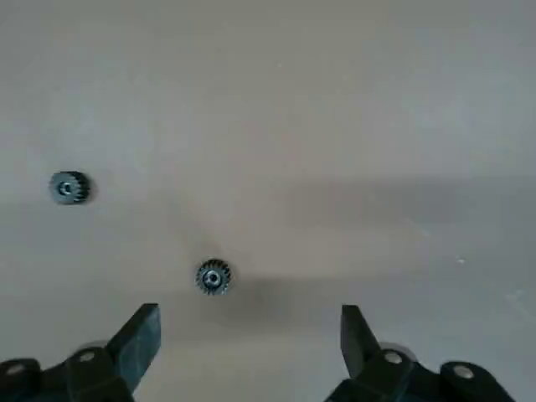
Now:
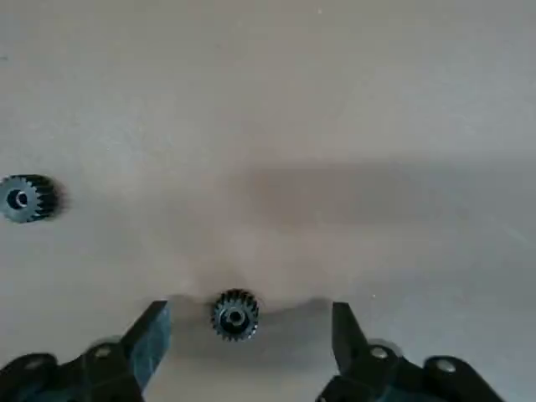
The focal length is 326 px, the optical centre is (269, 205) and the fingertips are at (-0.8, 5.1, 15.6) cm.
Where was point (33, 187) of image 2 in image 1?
[75, 180]
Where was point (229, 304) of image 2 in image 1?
[209, 268]
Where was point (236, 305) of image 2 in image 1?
[214, 269]
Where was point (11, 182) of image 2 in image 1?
[60, 176]
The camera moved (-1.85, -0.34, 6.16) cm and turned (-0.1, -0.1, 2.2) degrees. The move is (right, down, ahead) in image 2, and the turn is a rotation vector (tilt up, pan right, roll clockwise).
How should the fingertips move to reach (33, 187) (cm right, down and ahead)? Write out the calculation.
In image 1: (75, 180)
Lens distortion: small
With the camera's turn undone = (75, 180) rotated by (0.1, 0.1, -2.2) degrees = (75, 187)
Parallax in x = 75 - 33 = 42 px
Pixels from centre = 75 - 269 = -194 px
Depth = (focal length * move right - pixels from centre * move ahead) / parallax = (326 * (-1.85) - (-194) * 6.16) / 42 = (-603.1 - (-1195.04)) / 42 = 591.94 / 42 = 14.1 cm
Right of the camera = (x - centre x) * depth / focal length = (33 - 269) * 14.1 / 326 = -10.2 cm
Down from the camera = (y - centre y) * depth / focal length = (187 - 205) * 14.1 / 326 = -0.8 cm
From the fingertips = (right, down, depth) - fingertips = (-10.2, -0.8, 14.1) - (-0.8, 5.1, 15.6) = (-9.4, -5.9, -1.5) cm
If I closed now, would that point be between the fingertips? no
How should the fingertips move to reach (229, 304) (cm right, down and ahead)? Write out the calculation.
In image 1: (209, 268)
Lens distortion: small
With the camera's turn undone = (209, 268) rotated by (0.1, 0.1, -2.2) degrees = (212, 270)
Parallax in y = 270 - 304 = -34 px
Pixels from centre = 270 - 205 = 65 px
Depth = (focal length * move down - pixels from centre * move ahead) / parallax = (326 * (-0.34) - 65 * 6.16) / (-34) = (-110.84 - 400.4) / (-34) = -511.24 / (-34) = 15.0 cm
Right of the camera = (x - centre x) * depth / focal length = (229 - 269) * 15.0 / 326 = -1.8 cm
Down from the camera = (y - centre y) * depth / focal length = (304 - 205) * 15.0 / 326 = 4.6 cm
From the fingertips = (right, down, depth) - fingertips = (-1.8, 4.6, 15.0) - (-0.8, 5.1, 15.6) = (-1.0, -0.5, -0.6) cm
If I closed now, would that point be between the fingertips? yes
